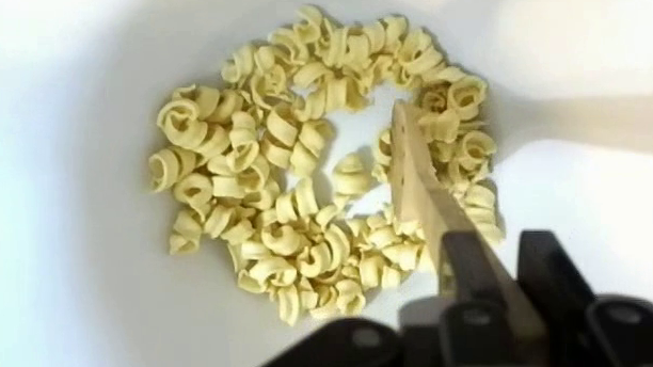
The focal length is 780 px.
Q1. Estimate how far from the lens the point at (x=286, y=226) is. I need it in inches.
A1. 16.5 inches

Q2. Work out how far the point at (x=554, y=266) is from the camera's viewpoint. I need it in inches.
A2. 5.8 inches

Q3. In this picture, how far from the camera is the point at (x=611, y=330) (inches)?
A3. 4.7 inches

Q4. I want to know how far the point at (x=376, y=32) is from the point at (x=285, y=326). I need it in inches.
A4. 6.3 inches

